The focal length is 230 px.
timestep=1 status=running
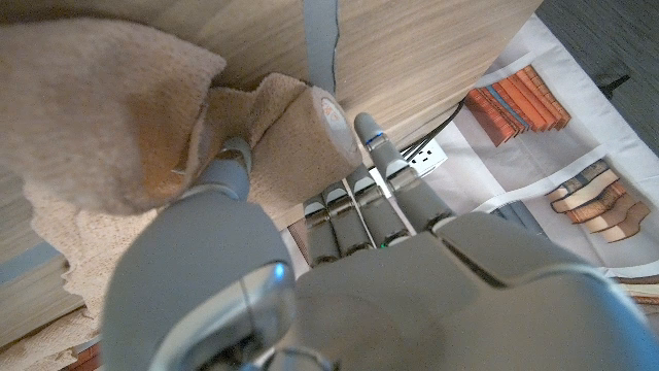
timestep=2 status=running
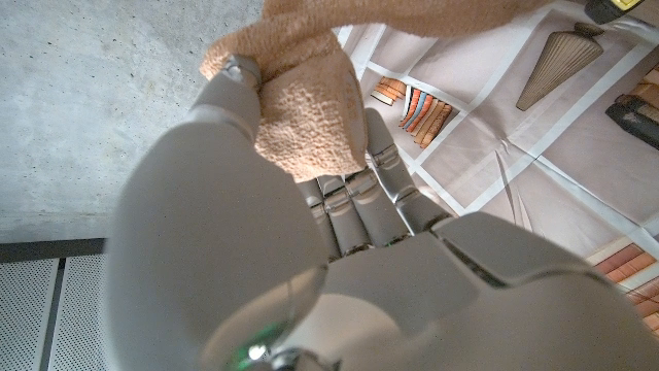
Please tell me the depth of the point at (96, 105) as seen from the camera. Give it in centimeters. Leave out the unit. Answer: 73.7
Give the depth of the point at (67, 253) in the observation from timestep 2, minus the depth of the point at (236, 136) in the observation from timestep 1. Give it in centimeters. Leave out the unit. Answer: 92.2
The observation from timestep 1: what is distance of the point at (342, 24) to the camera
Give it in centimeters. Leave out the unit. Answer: 11.7
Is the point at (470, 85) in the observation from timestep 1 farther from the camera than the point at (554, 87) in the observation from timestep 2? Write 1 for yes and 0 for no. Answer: 0
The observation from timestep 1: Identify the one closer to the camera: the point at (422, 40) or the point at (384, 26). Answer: point at (384, 26)
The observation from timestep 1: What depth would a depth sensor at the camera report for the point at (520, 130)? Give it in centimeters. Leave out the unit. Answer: 39.8
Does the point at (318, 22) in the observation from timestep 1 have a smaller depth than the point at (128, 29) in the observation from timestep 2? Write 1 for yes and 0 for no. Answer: 1
